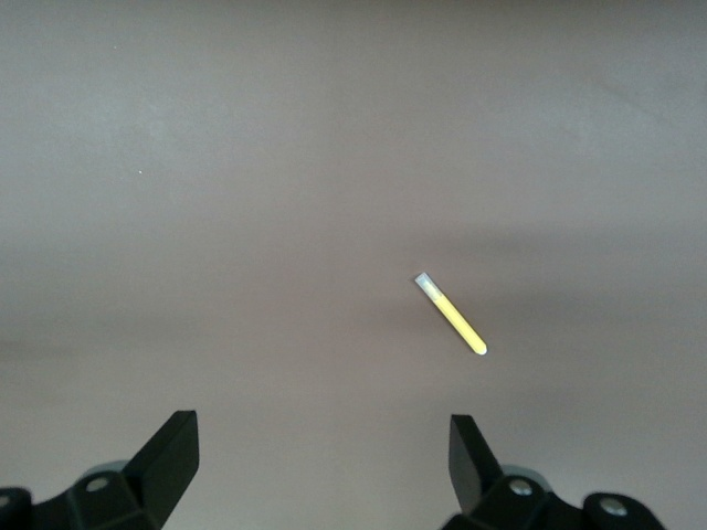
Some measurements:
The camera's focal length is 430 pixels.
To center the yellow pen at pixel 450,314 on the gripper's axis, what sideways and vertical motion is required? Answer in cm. Right: 13.1 centimetres; down: 4.2 centimetres
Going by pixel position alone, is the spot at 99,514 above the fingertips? No
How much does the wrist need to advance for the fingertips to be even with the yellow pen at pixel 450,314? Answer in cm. Approximately 36.6 centimetres
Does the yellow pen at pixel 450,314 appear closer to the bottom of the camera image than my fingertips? No
